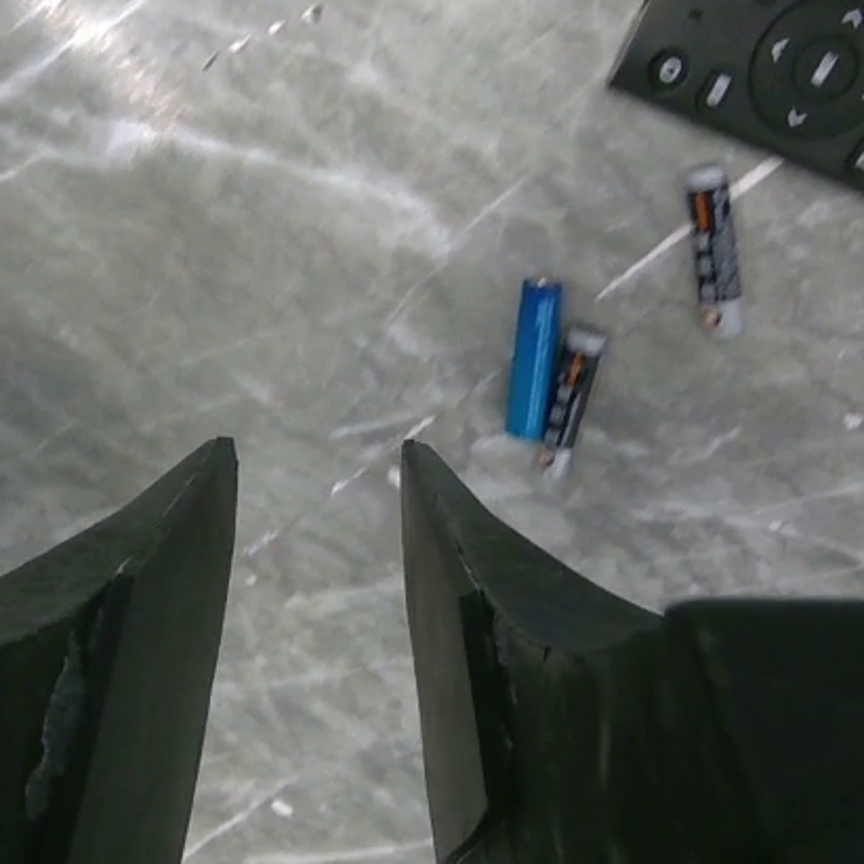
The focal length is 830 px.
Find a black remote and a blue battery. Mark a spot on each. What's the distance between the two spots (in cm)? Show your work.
Black remote: at (759, 43), depth ≈ 17.6 cm
Blue battery: at (541, 297), depth ≈ 20.8 cm
Gap in the image plane ≈ 6.6 cm
Depth gap = 20.8 - 17.6 = 3.2 cm
Straight-line distance = sqrt(gap in the image plane^2 + depth gap^2) = sqrt(6.6^2 + 3.2^2) = 7.3 cm
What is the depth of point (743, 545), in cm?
23.2
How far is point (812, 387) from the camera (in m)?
0.21
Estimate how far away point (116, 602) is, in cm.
7.9
